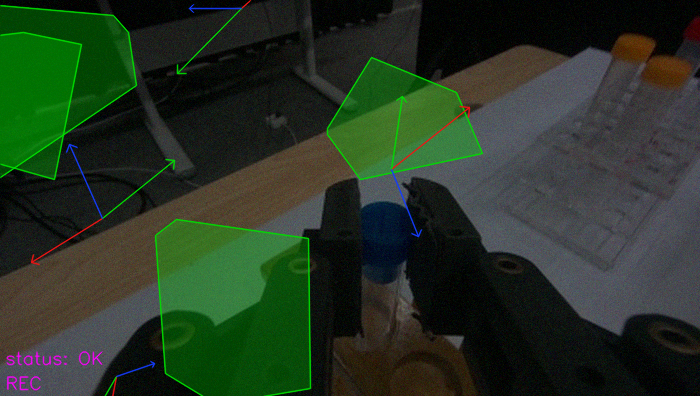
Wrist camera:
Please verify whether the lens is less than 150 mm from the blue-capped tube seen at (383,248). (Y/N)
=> Y
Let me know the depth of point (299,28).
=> 1639 mm
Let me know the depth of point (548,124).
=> 378 mm
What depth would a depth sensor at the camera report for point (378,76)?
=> 1873 mm
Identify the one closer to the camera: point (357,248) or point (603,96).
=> point (357,248)
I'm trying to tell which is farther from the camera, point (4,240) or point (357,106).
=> point (357,106)
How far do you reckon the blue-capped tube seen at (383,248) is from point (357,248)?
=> 17 mm
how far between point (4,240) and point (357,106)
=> 1331 mm
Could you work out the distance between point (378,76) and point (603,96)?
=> 1719 mm
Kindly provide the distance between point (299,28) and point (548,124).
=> 1509 mm
